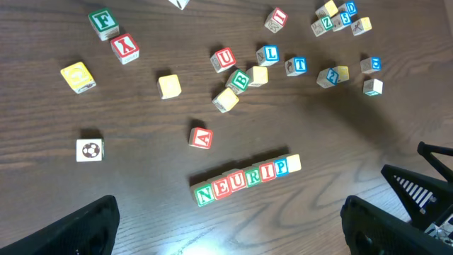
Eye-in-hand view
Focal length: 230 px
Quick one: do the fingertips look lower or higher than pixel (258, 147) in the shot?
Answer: lower
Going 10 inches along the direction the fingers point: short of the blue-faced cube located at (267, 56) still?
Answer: yep
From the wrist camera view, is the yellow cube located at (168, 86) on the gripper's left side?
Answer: yep
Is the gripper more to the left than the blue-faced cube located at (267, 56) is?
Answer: yep
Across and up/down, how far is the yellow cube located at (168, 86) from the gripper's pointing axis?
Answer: left: 3.7 inches / down: 1.1 inches
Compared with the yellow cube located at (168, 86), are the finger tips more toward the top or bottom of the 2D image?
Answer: bottom
